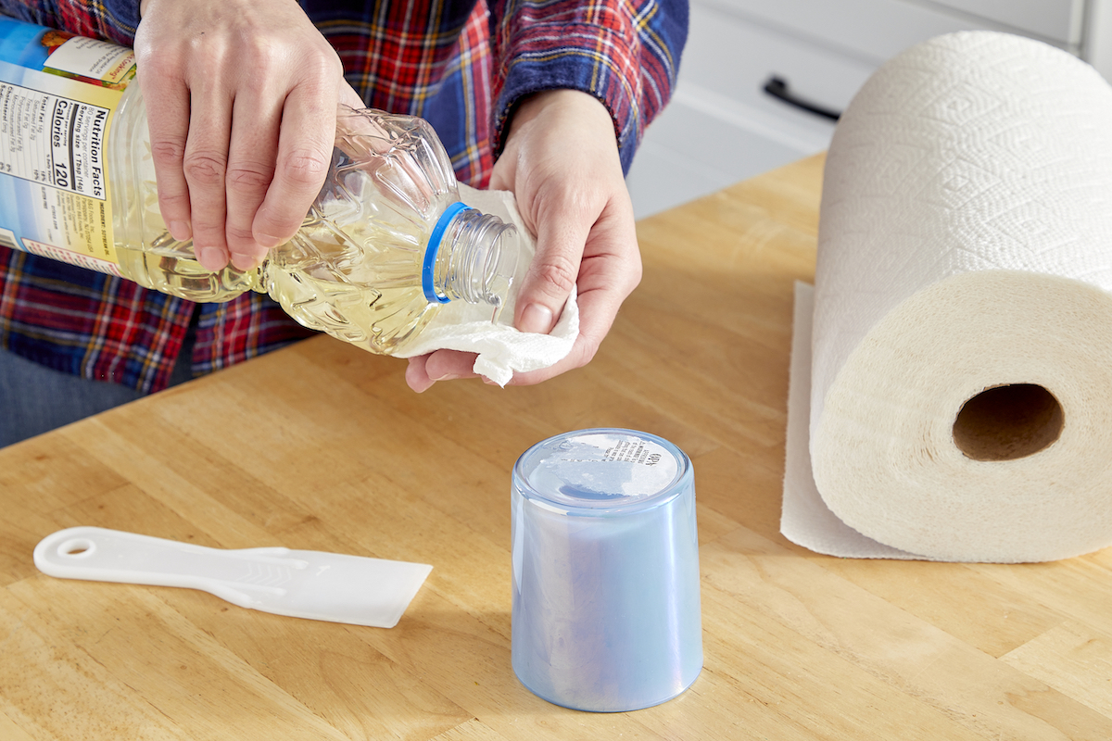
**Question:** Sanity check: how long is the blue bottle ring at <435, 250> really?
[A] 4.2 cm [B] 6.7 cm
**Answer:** A

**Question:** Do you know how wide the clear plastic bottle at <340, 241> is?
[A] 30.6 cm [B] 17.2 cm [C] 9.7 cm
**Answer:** C

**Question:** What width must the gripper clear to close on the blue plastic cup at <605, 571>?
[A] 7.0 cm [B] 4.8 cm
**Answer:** A

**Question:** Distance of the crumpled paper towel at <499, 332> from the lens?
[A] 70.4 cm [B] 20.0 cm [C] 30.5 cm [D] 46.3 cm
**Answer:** A

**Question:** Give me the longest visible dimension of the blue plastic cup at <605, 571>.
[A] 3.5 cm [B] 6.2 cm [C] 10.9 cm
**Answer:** C

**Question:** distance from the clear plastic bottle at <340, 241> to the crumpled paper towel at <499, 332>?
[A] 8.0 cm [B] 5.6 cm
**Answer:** A

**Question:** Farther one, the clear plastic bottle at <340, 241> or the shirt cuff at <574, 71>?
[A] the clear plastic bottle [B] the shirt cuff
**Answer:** B

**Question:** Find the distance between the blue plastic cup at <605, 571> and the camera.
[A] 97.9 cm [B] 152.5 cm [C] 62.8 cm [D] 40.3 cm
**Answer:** C

